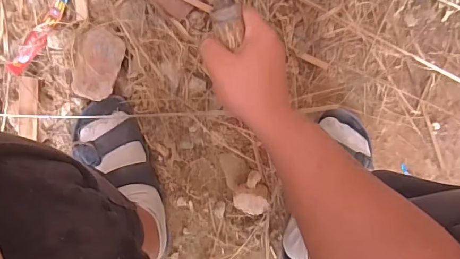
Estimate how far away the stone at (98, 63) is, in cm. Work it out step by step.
Endpoints: (106, 26), (83, 97)
Actual size ≈ 11.1 cm
Apparent size = sqrt((106 - 83)^2 + (97 - 26)^2) = 75 px
Focal length ≈ 420 px
Depth = focal length * actual size / apparent size = 420 * 11.1 / 75 = 62.2 cm
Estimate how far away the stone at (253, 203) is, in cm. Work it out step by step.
Endpoints: (232, 198), (268, 206)
Actual size ≈ 6.0 cm
Apparent size = sqrt((268 - 232)^2 + (206 - 198)^2) = 37 px
Depth = focal length * actual size / apparent size = 420 * 6.0 / 37 = 68.1 cm
